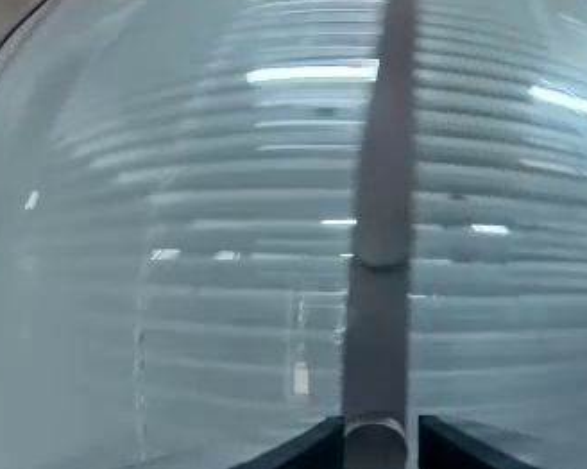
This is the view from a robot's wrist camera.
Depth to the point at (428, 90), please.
17.8 centimeters.

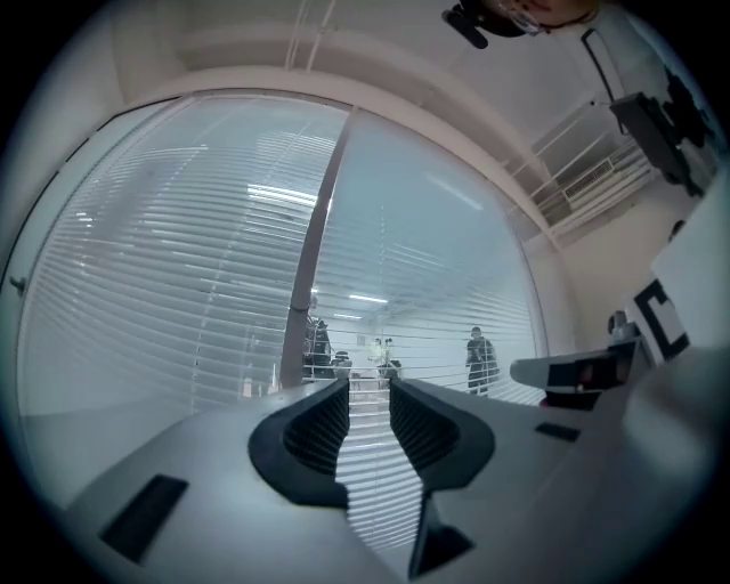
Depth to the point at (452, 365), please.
38.3 centimeters.

